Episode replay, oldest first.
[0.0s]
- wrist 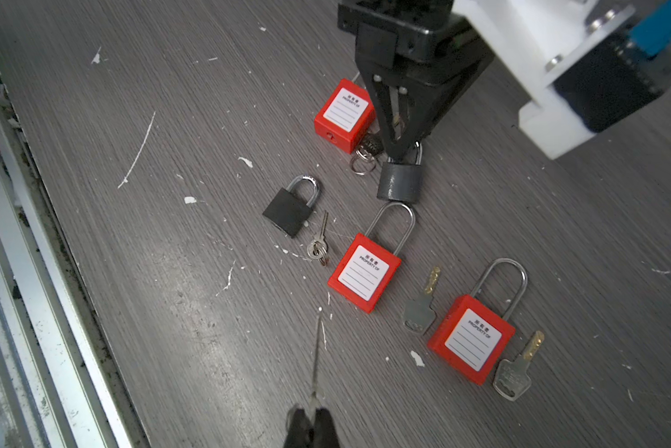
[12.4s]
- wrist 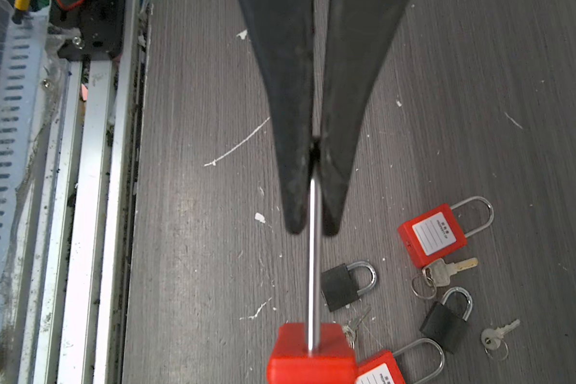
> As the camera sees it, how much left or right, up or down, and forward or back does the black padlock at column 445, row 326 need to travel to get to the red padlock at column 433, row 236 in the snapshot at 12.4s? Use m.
0.008 m to the left / 0.071 m up / 0.008 m forward
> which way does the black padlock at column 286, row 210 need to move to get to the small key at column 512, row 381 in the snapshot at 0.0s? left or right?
right
